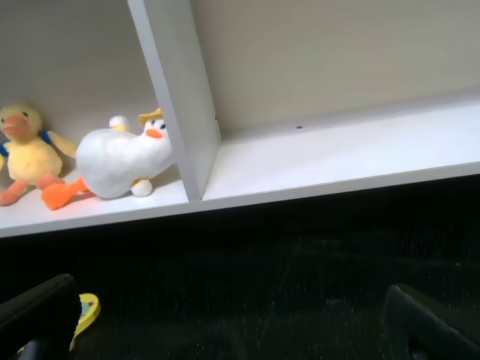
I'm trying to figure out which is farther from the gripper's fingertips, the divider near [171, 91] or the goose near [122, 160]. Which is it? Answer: goose
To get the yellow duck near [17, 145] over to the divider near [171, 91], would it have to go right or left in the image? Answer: right
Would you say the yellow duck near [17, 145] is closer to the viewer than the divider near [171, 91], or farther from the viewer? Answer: farther
